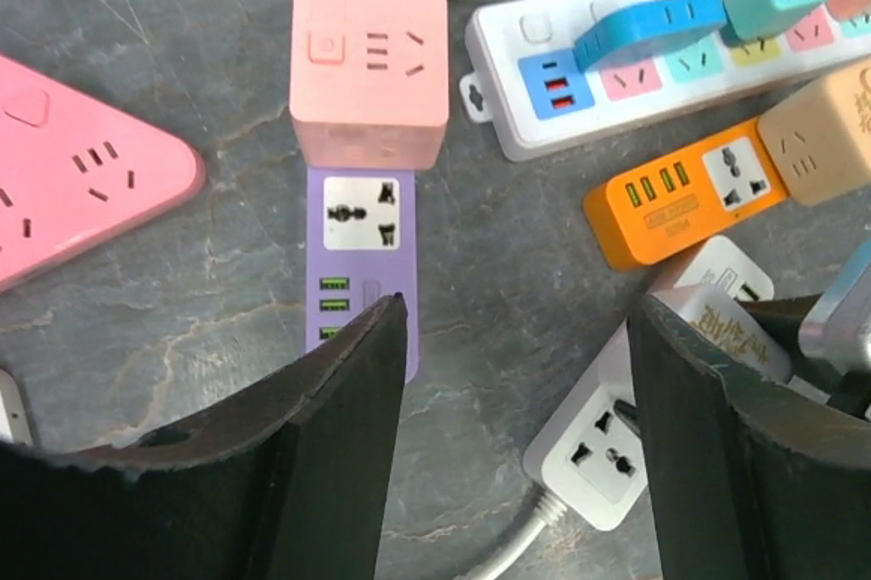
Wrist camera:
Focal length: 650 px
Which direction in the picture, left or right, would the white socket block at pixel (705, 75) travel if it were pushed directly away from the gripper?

right

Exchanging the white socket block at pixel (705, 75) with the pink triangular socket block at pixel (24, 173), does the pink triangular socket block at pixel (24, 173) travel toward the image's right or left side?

right

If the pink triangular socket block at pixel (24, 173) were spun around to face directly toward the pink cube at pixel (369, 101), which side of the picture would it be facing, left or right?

right

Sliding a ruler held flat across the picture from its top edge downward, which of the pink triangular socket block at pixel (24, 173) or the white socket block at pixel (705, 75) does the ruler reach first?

the white socket block

